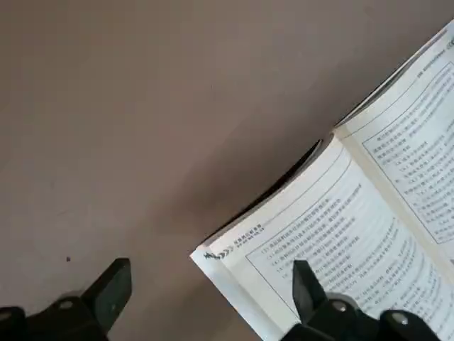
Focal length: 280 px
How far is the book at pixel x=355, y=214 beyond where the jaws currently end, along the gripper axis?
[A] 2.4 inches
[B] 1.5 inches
[A]
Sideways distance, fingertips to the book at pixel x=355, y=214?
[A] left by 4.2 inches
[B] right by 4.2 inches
[B]
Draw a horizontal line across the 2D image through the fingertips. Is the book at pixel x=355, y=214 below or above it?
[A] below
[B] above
[B]
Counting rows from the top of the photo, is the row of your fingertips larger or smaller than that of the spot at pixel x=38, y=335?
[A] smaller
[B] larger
[A]
